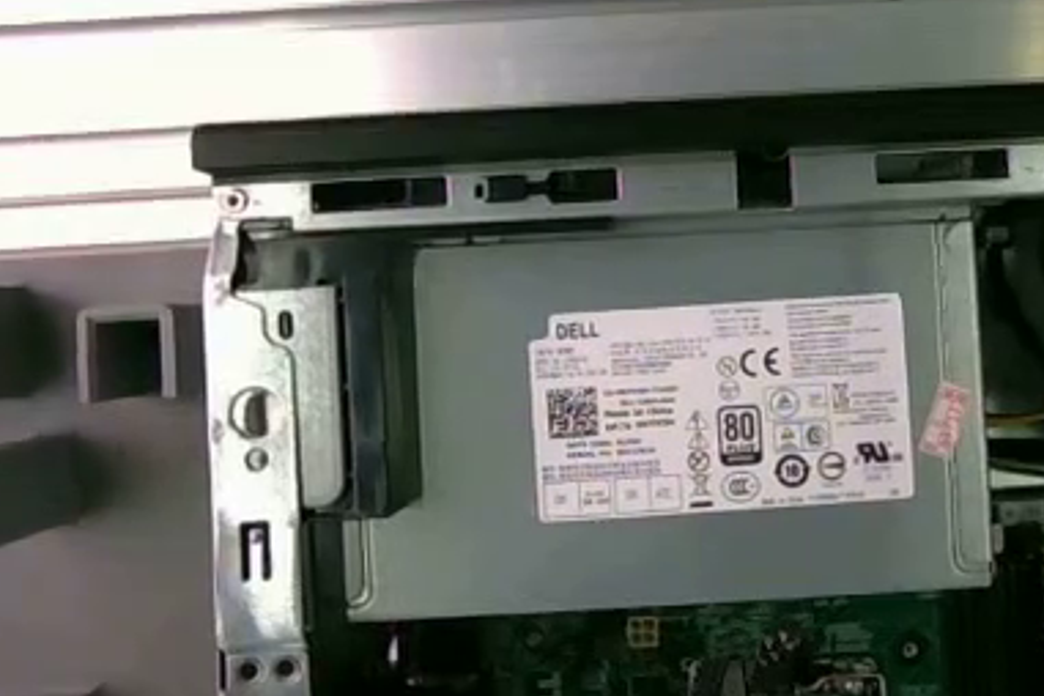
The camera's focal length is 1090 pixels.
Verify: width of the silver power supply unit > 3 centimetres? Yes.
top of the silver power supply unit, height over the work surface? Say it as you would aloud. Fifteen centimetres.
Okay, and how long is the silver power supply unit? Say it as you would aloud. Eleven centimetres.
